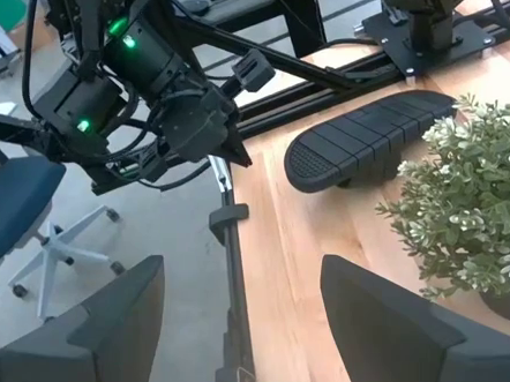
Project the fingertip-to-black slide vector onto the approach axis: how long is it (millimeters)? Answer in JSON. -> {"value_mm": 352}
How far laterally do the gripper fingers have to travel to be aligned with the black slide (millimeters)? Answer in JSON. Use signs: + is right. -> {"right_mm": 163}
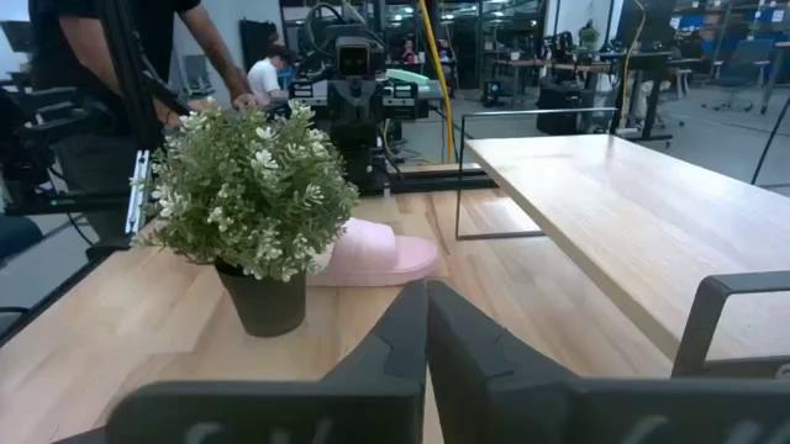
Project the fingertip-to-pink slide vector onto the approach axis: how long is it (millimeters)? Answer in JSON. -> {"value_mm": 326}
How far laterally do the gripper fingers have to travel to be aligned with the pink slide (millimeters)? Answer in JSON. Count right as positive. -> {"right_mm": -24}
